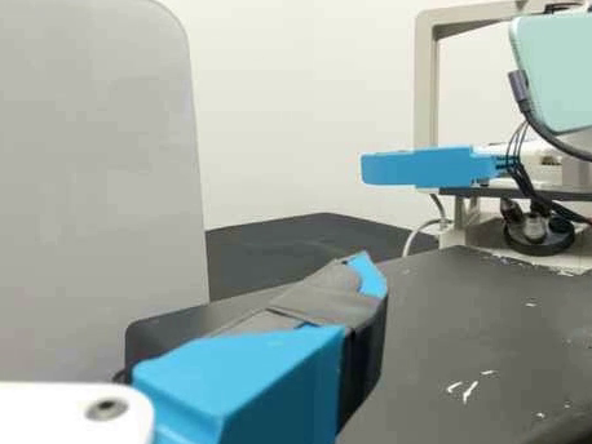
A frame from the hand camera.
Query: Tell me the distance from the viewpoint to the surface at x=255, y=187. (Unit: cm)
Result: 134.7 centimetres
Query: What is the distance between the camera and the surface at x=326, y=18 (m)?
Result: 1.343 metres
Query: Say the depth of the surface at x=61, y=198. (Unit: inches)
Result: 15.9 inches
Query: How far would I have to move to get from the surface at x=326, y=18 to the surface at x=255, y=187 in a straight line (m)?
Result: 0.429 metres
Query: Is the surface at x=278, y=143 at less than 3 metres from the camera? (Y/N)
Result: Y
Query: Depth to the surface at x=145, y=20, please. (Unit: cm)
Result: 43.1 centimetres
